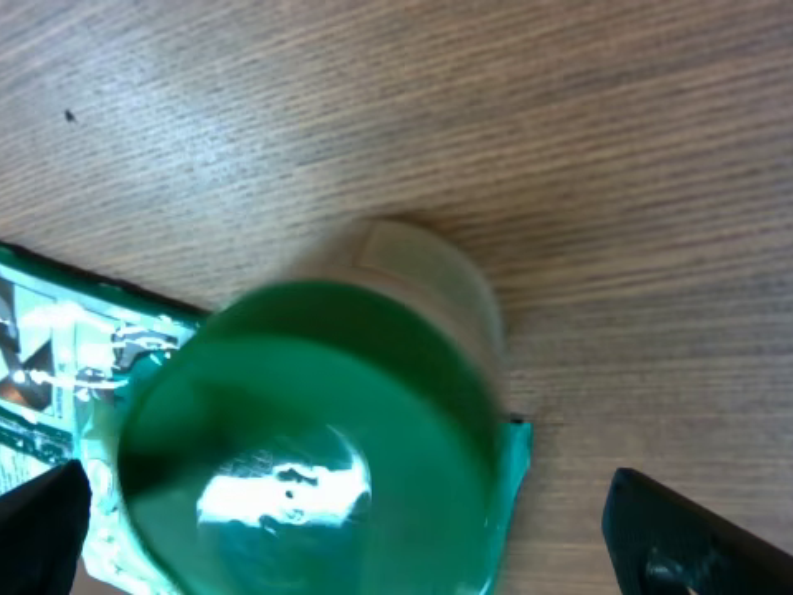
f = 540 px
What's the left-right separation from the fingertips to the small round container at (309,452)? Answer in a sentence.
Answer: The left/right gap between the gripper fingers and the small round container measures 5mm to the left.
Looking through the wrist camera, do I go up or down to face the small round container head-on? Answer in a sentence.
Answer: In the wrist camera image, pointing straight at the small round container requires the gripper to move up.
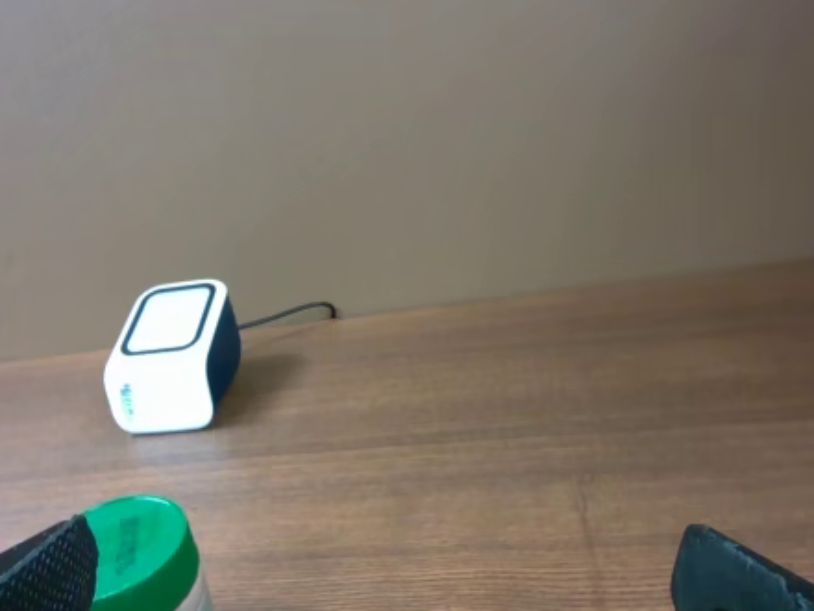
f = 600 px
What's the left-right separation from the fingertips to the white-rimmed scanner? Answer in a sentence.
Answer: The left/right gap between the gripper fingers and the white-rimmed scanner measures 171mm to the left.
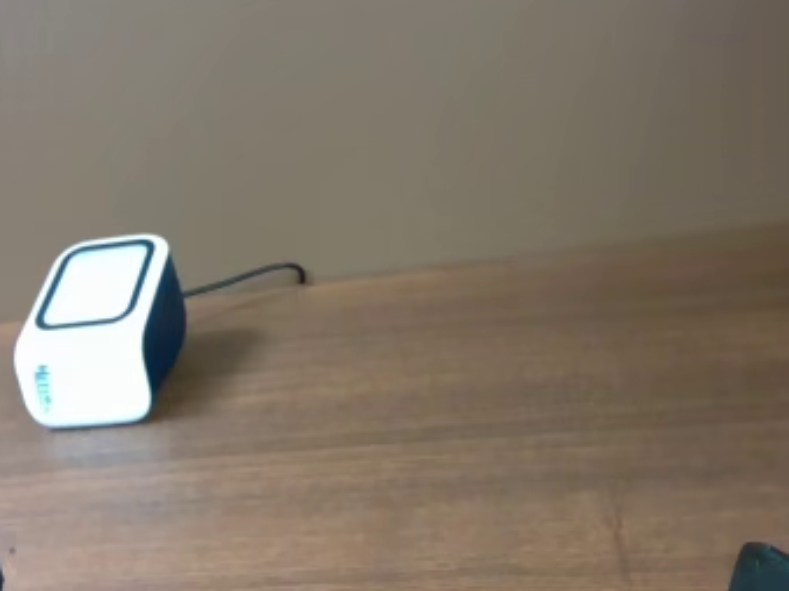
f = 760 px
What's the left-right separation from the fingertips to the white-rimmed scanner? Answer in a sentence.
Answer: The left/right gap between the gripper fingers and the white-rimmed scanner measures 169mm to the left.
